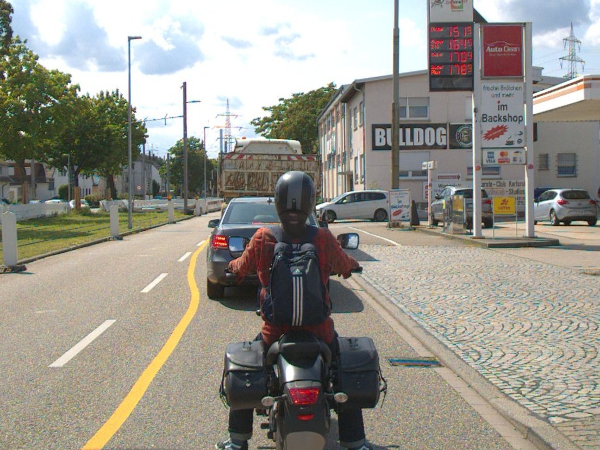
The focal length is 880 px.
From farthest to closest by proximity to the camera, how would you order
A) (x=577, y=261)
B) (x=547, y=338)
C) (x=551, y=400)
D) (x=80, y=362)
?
(x=577, y=261), (x=547, y=338), (x=80, y=362), (x=551, y=400)

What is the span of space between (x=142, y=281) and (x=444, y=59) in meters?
13.4

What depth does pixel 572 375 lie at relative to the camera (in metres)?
7.40

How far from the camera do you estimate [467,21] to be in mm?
25398

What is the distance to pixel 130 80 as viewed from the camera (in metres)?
41.3

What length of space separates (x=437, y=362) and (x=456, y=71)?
18.3m

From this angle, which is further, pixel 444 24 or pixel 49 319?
pixel 444 24

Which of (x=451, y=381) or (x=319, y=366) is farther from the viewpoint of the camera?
(x=451, y=381)

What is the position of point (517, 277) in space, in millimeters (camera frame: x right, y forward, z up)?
(3718, 15106, -859)

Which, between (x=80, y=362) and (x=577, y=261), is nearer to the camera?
(x=80, y=362)

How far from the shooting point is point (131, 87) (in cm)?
4132

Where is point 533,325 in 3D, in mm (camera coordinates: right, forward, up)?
(2615, 9918, -1075)

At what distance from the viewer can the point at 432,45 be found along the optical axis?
2556 cm

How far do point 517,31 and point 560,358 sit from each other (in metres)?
18.9

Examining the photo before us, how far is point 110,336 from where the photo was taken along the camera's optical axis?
9.72 metres

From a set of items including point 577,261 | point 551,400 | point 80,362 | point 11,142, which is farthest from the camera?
point 11,142

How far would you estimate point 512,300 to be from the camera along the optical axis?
12.2 m

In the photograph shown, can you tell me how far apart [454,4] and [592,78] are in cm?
627

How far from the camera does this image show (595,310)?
10918 mm

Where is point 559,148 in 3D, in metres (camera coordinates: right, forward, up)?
(17.79, 60.22, 5.04)

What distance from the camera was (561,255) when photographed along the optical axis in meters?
20.1

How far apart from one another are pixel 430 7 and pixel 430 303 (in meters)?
15.0

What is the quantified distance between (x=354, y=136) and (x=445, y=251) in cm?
3378
